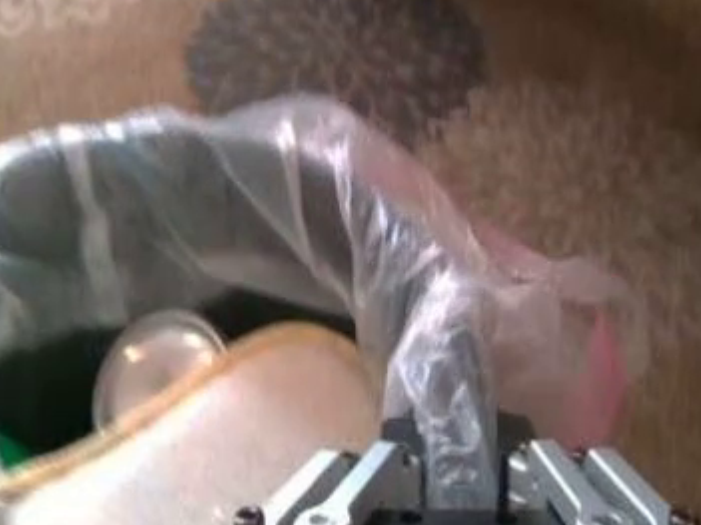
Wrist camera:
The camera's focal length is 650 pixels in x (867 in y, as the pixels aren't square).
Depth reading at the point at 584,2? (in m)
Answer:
~0.888 metres
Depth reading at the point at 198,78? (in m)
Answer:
~0.769 metres
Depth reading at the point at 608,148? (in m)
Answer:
~0.706 metres
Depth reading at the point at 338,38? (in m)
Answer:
~0.824 metres
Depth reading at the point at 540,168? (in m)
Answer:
~0.684 metres
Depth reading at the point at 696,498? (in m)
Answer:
~0.474 metres
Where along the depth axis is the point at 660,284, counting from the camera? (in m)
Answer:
~0.595 metres
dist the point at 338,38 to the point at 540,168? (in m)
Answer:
~0.295 metres
